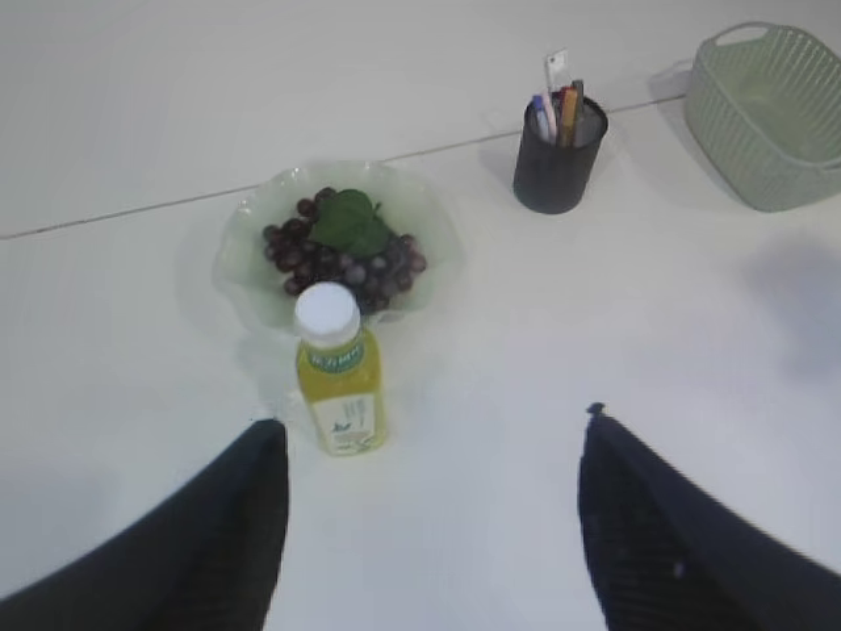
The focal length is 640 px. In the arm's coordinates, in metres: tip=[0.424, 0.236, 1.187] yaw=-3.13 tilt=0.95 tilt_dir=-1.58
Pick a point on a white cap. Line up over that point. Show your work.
White cap: pixel (329, 322)
Where the gripper would land: below the picture
Error right in the picture ≈ -0.053 m
Error up in the picture ≈ 0.168 m
Picture right, in the arm's axes = (cos(yaw), sin(yaw)) = (cos(-3.13), sin(-3.13)) = (-1.000, -0.012)
Picture up, in the arm's axes = (-sin(yaw), cos(yaw)) = (0.012, -1.000)
Move = error right × picture right + error up × picture up = -0.053 × (-1.000, -0.012) + 0.168 × (0.012, -1.000) = (0.055, -0.167) m
Goal = tip + move = (0.424, 0.236) + (0.055, -0.167) = (0.479, 0.069) m
Length of the move = √(0.055² + (-0.167)²) = 0.176 m
Lined up before the move (within 0.02 m)? 0.176 ≥ 0.02, so no
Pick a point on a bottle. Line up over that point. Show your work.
Bottle: pixel (339, 375)
Where the gripper would land: below the picture
Error right in the picture ≈ -0.050 m
Error up in the picture ≈ 0.160 m
Picture right, in the arm's axes = (cos(yaw), sin(yaw)) = (cos(-3.13), sin(-3.13)) = (-1.000, -0.012)
Picture up, in the arm's axes = (-sin(yaw), cos(yaw)) = (0.012, -1.000)
Move = error right × picture right + error up × picture up = -0.050 × (-1.000, -0.012) + 0.160 × (0.012, -1.000) = (0.052, -0.159) m
Goal = tip + move = (0.424, 0.236) + (0.052, -0.159) = (0.476, 0.077) m
Length of the move = √(0.052² + (-0.159)²) = 0.167 m
Lined up before the move (within 0.02 m)? 0.167 ≥ 0.02, so no
